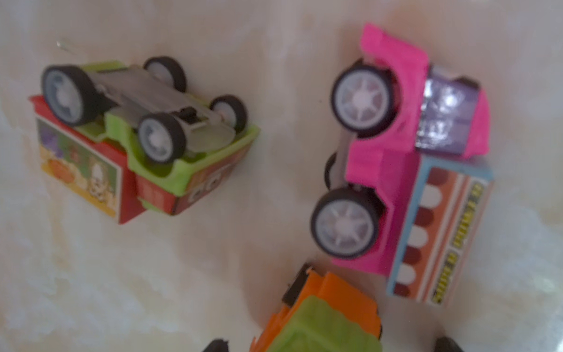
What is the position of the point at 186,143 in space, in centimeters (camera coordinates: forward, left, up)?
(7.7, 2.1, 0.7)

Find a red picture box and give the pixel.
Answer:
(88,167)

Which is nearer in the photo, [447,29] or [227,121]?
[447,29]

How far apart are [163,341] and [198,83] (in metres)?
0.110

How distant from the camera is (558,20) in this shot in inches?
2.25

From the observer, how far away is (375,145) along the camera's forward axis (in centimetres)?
5.3

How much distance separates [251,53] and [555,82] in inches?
2.94

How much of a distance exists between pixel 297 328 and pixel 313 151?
0.143 feet

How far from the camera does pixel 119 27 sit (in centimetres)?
10.7

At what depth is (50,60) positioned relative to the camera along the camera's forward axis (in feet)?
0.413

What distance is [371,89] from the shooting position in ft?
0.172

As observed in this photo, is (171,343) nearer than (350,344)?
No

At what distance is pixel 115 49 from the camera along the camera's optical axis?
110mm

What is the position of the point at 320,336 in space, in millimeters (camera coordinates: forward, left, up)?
(73, -9, -35)

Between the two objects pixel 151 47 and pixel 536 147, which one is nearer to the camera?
pixel 536 147

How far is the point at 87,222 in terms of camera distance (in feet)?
0.478

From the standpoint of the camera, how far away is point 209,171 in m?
0.082

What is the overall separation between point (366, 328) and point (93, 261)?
0.126 m
